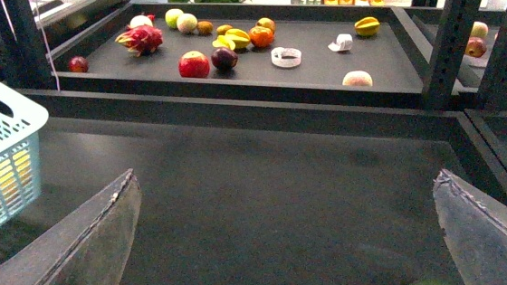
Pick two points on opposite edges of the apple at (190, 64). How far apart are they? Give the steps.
True span ≈ 9.1 cm
Edges: (178, 64), (209, 64)
Span in pixels = 209 - 178 = 31 px
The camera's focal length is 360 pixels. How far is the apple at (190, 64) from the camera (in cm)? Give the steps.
Depth = focal length × true span / span in pixels = 360 × 9.1 / 31 = 105.7 cm
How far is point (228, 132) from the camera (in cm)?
87.3
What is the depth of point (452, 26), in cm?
73.5
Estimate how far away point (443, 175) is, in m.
0.098
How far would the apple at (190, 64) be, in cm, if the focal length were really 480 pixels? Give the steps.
Depth = focal length × true span / span in pixels = 480 × 9.1 / 31 = 140.9 cm
